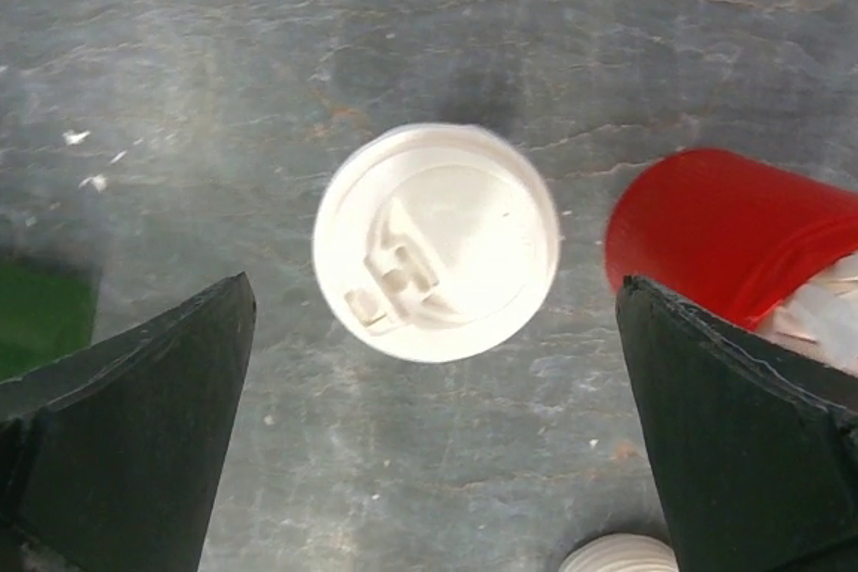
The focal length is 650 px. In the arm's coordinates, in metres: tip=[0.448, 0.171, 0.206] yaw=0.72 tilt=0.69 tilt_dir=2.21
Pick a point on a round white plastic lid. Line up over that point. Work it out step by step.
Round white plastic lid: at (437, 215)
Going straight down, the gripper lands at: (420, 220)
Offset right in the picture: about 0.006 m
Offset up in the picture: about 0.002 m
Picture right, in the arm's axes = (cos(yaw), sin(yaw)) = (cos(0.72), sin(0.72)) = (0.752, 0.659)
Picture up, in the arm's axes = (-sin(yaw), cos(yaw)) = (-0.659, 0.752)
Move = offset right * picture right + offset up * picture up = 0.006 * (0.752, 0.659) + 0.002 * (-0.659, 0.752) = (0.003, 0.005) m
New position = tip + move = (0.448, 0.171) + (0.003, 0.005) = (0.451, 0.176) m
Length of the move = sqrt(0.003^2 + 0.005^2) = 0.006 m
Lined up before the move (within 0.02 m)? 0.006 < 0.02, so yes
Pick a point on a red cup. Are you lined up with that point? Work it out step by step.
Red cup: at (726, 228)
Going straight down, the gripper lands at: (420, 220)
Offset right in the picture: about 0.120 m
Offset up in the picture: about -0.008 m
Picture right, in the arm's axes = (cos(yaw), sin(yaw)) = (cos(0.72), sin(0.72)) = (0.752, 0.659)
Picture up, in the arm's axes = (-sin(yaw), cos(yaw)) = (-0.659, 0.752)
Move = offset right * picture right + offset up * picture up = 0.120 * (0.752, 0.659) + (-0.008) * (-0.659, 0.752) = (0.096, 0.073) m
New position = tip + move = (0.448, 0.171) + (0.096, 0.073) = (0.544, 0.244) m
Length of the move = sqrt(0.096^2 + 0.073^2) = 0.121 m
Lined up (within 0.02 m)? 0.121 >= 0.02, so no
